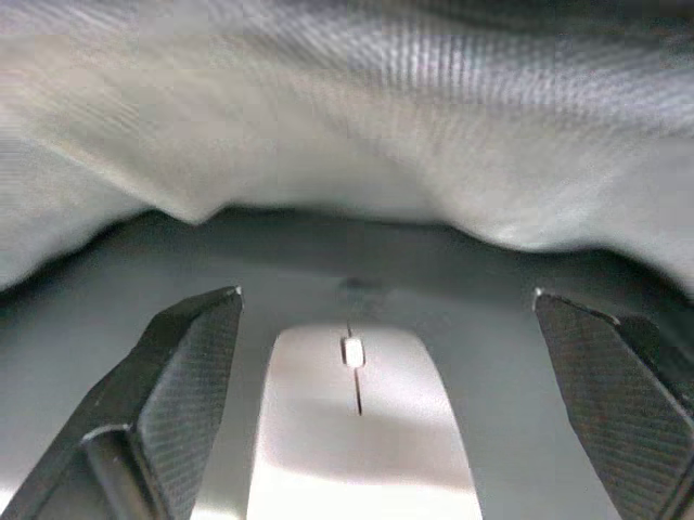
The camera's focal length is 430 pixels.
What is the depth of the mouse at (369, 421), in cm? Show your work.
Real size ~ 5.2 cm
Endpoints: (258, 421), (455, 421)
Size in the image = 455 - 258 = 197 px
Distance = focal length * real size / size in the image = 430 * 5.2 / 197 = 11.4 cm
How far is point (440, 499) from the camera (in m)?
0.092
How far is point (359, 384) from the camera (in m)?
0.122
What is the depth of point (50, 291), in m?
0.170
